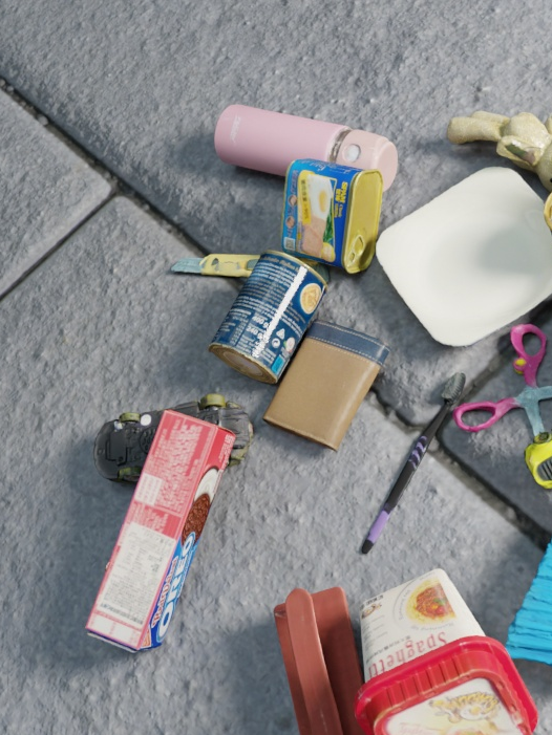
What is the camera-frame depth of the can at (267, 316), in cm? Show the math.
Edges: (302, 260), (240, 373)
Real size parallel to the image plane ≈ 12.6 cm
Size in the image = √((302 - 240)² + (373 - 260)²) = 129 px
Focal length ≈ 960 px
Depth = focal length · real size / size in the image = 960 · 12.6 / 129 = 93.8 cm
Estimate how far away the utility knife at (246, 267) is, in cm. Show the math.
Edges: (172, 264), (327, 269)
Real size parallel to the image plane ≈ 16.3 cm
Size in the image = √((327 - 172)² + (269 - 264)²) = 155 px
Depth = focal length · real size / size in the image = 960 · 16.3 / 155 = 101.0 cm
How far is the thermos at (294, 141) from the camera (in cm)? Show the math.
Edges: (215, 131), (397, 166)
Real size parallel to the image plane ≈ 19.8 cm
Size in the image = √((397 - 215)² + (166 - 131)²) = 185 px
Depth = focal length · real size / size in the image = 960 · 19.8 / 185 = 102.7 cm
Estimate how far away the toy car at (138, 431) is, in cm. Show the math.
Edges: (94, 452), (252, 424)
Real size parallel to the image plane ≈ 15.5 cm
Size in the image = √((252 - 94)² + (452 - 424)²) = 160 px
Depth = focal length · real size / size in the image = 960 · 15.5 / 160 = 93.0 cm
